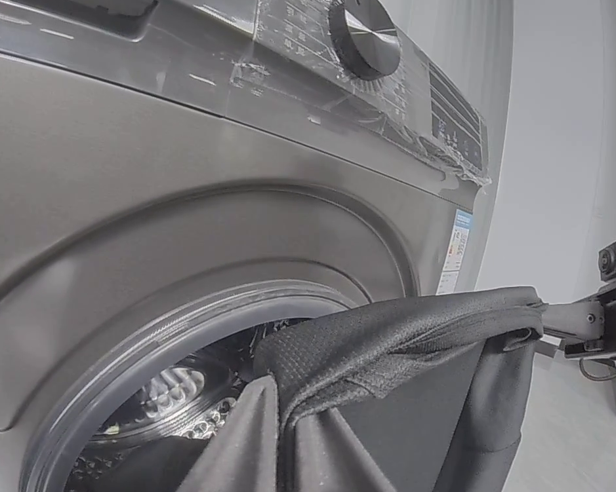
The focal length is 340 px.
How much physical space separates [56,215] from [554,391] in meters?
2.186

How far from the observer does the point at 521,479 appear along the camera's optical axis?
0.878m

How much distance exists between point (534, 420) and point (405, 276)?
4.842 feet

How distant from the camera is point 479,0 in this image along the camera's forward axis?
5.309ft

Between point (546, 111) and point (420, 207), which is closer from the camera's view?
point (420, 207)

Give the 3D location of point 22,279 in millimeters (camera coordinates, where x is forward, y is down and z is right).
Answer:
(109, 17, -112)

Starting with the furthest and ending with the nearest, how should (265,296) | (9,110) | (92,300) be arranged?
(265,296) → (92,300) → (9,110)

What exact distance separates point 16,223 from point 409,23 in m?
1.448

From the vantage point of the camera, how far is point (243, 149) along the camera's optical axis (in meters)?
0.161

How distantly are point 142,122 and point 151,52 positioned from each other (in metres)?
0.030

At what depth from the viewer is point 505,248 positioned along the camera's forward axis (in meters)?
2.257

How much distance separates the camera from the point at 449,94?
308 mm

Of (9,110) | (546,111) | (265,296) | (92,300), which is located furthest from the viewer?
(546,111)

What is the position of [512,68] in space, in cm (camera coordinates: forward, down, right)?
(215.9, -128.6, 157.1)

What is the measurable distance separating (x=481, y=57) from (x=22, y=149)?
2.280m

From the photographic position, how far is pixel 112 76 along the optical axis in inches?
4.30

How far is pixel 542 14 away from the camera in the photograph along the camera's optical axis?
198.4 cm

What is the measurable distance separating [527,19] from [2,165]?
3175 mm

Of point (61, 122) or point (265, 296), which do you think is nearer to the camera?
point (61, 122)

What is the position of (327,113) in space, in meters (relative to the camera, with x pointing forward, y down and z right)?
(0.192, -0.078, 0.012)

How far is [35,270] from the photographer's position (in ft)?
0.372

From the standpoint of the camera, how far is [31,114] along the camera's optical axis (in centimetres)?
9.4

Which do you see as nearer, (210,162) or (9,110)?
(9,110)
